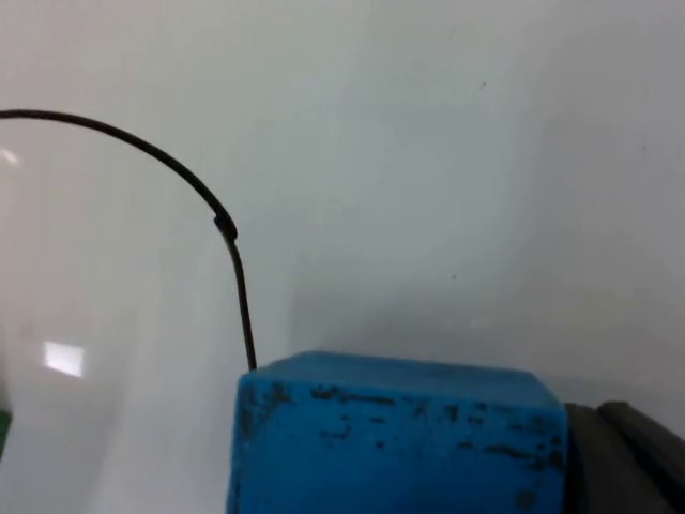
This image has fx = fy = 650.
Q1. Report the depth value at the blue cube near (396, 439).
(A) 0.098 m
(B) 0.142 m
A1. (A) 0.098 m

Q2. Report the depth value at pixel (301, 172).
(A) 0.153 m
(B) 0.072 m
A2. (A) 0.153 m

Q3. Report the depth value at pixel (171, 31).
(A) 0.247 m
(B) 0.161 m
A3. (B) 0.161 m

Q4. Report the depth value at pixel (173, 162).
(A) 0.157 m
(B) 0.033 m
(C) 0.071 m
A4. (A) 0.157 m

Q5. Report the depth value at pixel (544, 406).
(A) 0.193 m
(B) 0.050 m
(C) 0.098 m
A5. (C) 0.098 m

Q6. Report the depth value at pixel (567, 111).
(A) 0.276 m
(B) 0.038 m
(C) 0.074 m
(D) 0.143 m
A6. (D) 0.143 m

